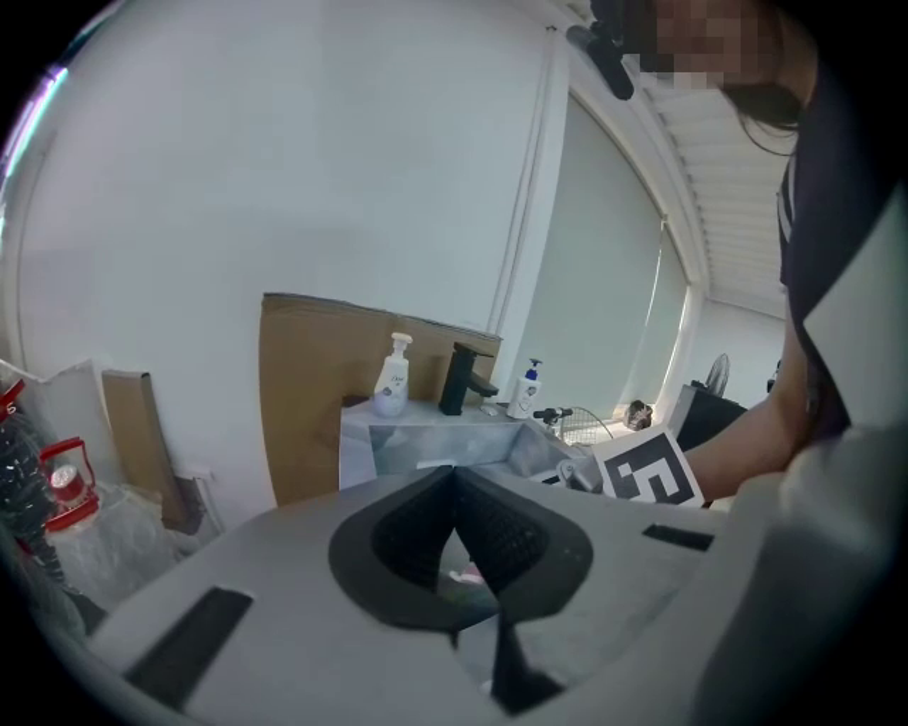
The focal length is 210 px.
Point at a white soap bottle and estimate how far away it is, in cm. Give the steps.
Position in the image: (392, 389)
Opposite edges: (387, 415), (401, 334)
Size in pixels = √((401 − 387)² + (415 − 334)²) = 82 px
Physical size ≈ 16.0 cm
Distance from the camera = focal length × physical size / size in pixels = 210 × 16.0 / 82 = 41.0 cm
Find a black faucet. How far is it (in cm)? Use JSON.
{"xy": [461, 376], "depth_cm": 48.5}
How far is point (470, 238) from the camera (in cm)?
52.9
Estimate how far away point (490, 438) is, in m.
0.526
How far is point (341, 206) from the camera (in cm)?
37.7
